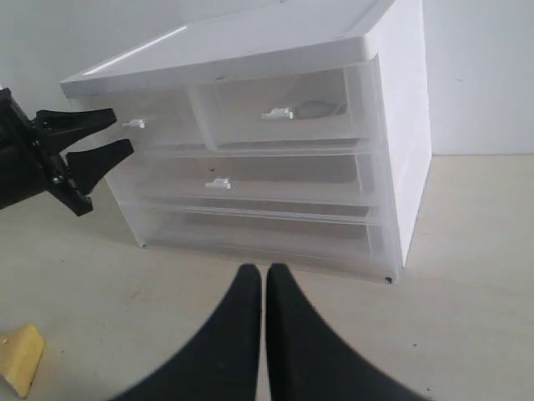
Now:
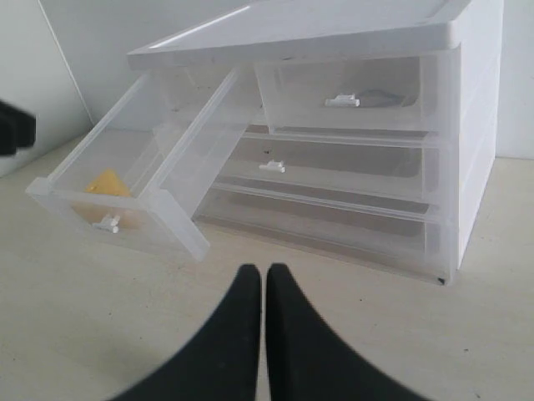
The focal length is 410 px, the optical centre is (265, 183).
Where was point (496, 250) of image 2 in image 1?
[437, 244]
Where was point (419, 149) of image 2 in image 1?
[353, 156]
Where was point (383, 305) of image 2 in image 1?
[336, 309]
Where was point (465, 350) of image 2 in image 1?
[414, 344]
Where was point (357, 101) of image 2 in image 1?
[291, 114]
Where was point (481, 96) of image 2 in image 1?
[407, 101]
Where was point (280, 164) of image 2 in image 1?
[226, 180]
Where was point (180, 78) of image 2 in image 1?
[117, 102]
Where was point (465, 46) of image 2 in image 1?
[382, 56]
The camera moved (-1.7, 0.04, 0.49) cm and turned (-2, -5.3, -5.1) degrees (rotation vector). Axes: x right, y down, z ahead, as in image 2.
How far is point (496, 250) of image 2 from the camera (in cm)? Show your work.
Same point in image 1: (437, 244)
Lens distortion: small
With the camera's turn undone = (437, 244) rotated by (2, 5.3, 5.1) degrees = (477, 249)
Disparity in x = 477 - 496 = -19 px
Pixels from centre = 477 - 265 = 212 px
Depth = (focal length * move right - pixels from centre * move ahead) / disparity = (410 * (-1.7) - 212 * 0.49) / (-19) = (-697 - 103.88) / (-19) = -800.88 / (-19) = 42.2 cm
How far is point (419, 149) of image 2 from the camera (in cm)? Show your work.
Same point in image 1: (353, 156)
Lens distortion: small
With the camera's turn undone = (353, 156) rotated by (2, 5.3, 5.1) degrees = (397, 151)
Disparity in x = 397 - 419 = -22 px
Pixels from centre = 397 - 265 = 132 px
Depth = (focal length * move right - pixels from centre * move ahead) / disparity = (410 * (-1.7) - 132 * 0.49) / (-22) = (-697 - 64.68) / (-22) = -761.68 / (-22) = 34.6 cm
